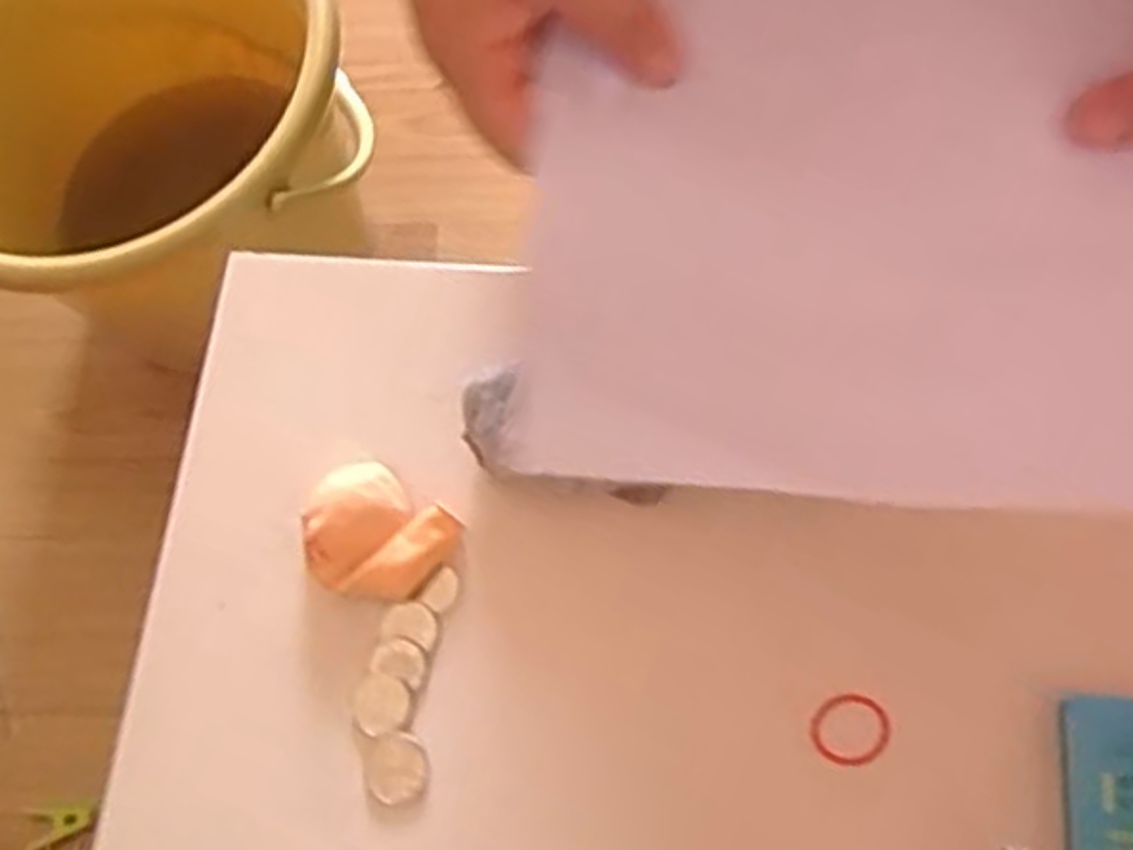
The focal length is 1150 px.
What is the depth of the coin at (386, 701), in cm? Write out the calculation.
Endpoints: (377, 672), (377, 737)
Real size ~ 2.5 cm
Apparent size = 737 - 672 = 65 px
Distance from the camera = focal length * real size / apparent size = 1150 * 2.5 / 65 = 44.2 cm
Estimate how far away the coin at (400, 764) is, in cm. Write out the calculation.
Endpoints: (396, 732), (396, 806)
Real size ~ 2.9 cm
Apparent size = 806 - 732 = 74 px
Distance from the camera = focal length * real size / apparent size = 1150 * 2.9 / 74 = 45.1 cm
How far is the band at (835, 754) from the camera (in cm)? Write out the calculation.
Endpoints: (809, 729), (890, 729)
Real size ~ 3.1 cm
Apparent size = 890 - 809 = 81 px
Distance from the camera = focal length * real size / apparent size = 1150 * 3.1 / 81 = 44.0 cm
